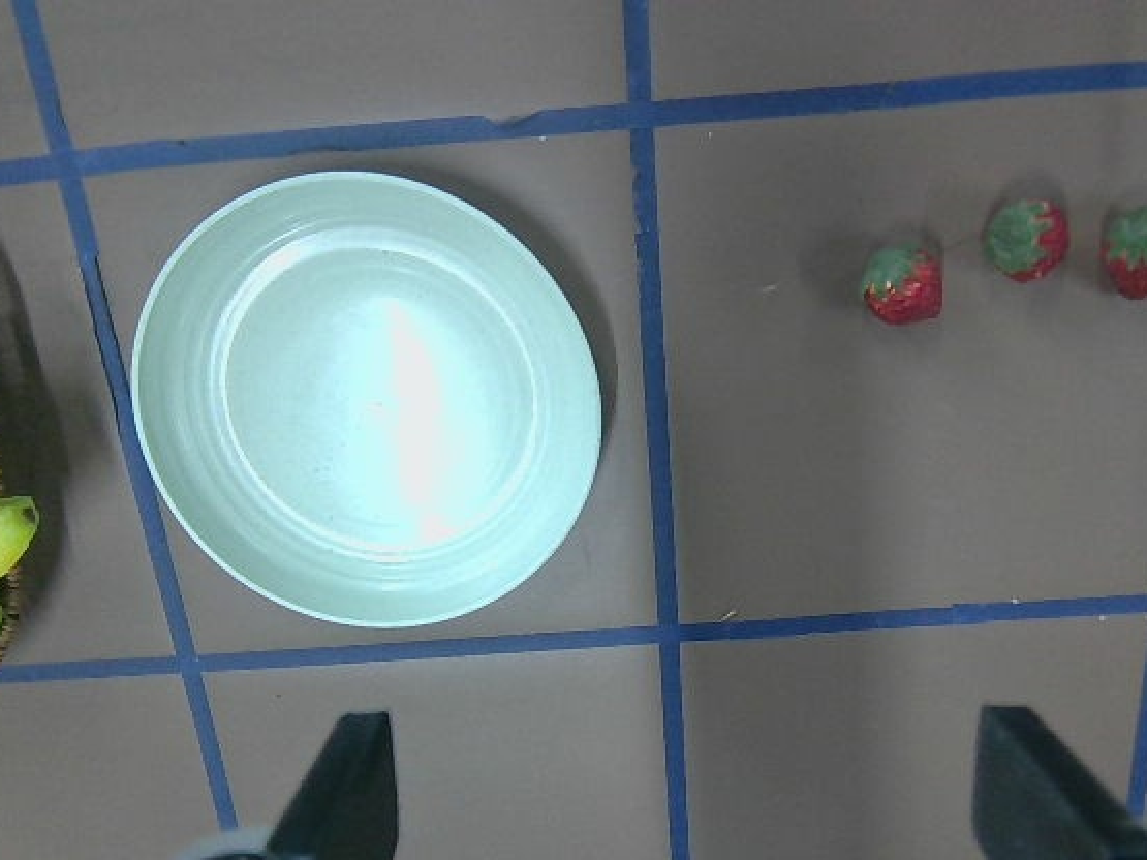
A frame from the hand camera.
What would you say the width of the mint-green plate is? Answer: 19.6 cm
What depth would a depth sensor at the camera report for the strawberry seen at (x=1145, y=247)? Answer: 38.0 cm
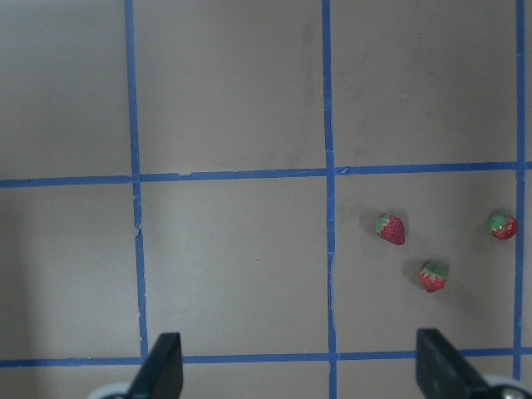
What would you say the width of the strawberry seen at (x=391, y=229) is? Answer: 3.2 cm
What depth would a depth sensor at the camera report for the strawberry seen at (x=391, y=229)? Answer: 45.7 cm
